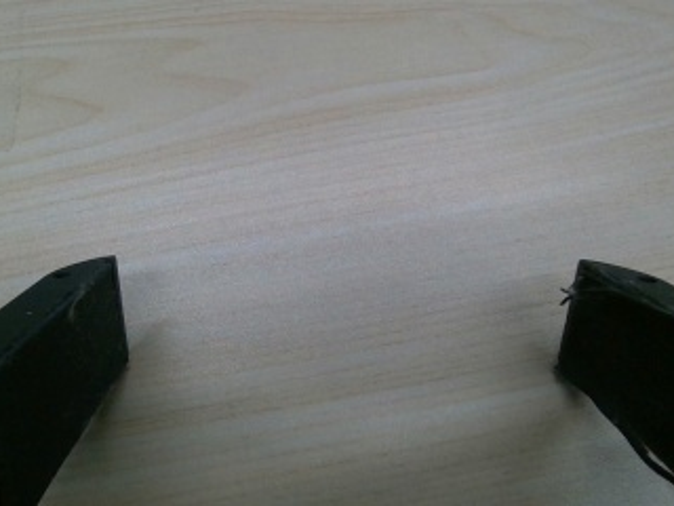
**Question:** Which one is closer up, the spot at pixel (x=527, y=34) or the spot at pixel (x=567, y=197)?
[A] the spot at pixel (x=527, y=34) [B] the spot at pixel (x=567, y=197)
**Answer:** B

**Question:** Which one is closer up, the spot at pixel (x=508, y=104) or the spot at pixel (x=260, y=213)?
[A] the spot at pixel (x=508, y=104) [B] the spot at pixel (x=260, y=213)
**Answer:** B

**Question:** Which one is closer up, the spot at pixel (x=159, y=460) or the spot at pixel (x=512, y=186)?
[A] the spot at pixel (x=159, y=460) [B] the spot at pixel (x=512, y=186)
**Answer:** A

